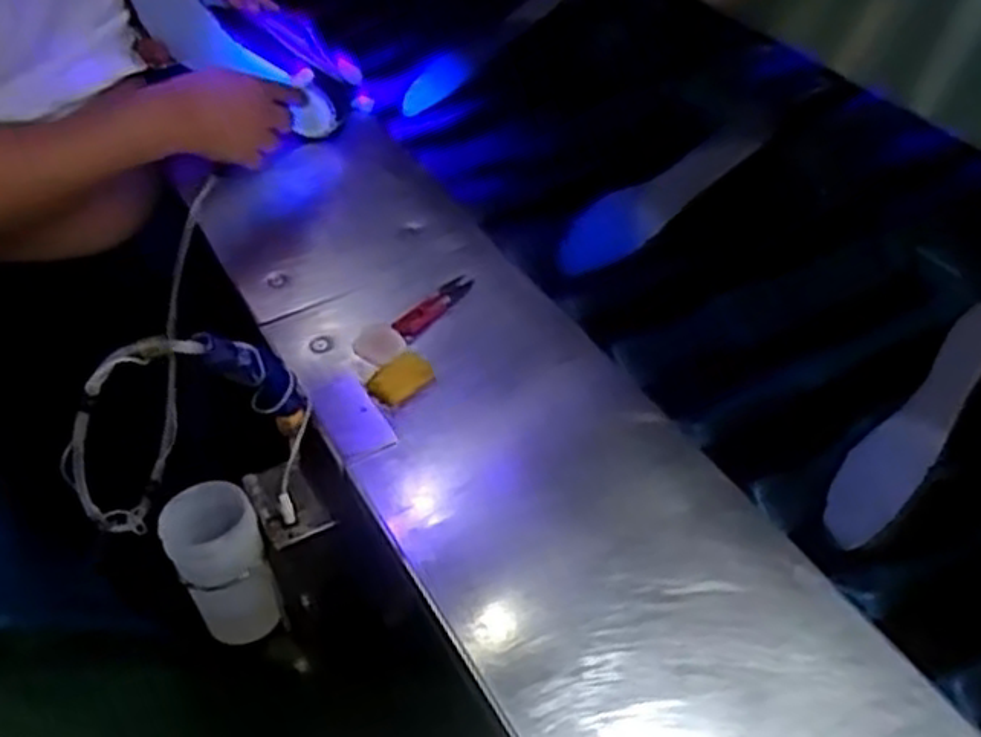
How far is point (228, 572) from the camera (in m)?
0.76
